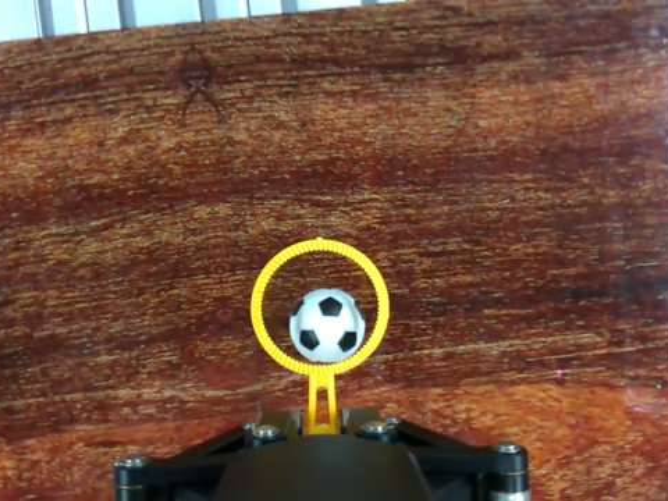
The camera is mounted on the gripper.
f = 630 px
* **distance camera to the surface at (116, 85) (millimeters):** 306
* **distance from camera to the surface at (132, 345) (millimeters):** 308
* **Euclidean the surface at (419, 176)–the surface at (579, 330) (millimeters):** 112
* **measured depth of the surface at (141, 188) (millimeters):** 308
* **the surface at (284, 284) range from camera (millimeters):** 311
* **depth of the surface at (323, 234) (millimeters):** 312
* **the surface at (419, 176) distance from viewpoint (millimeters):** 314
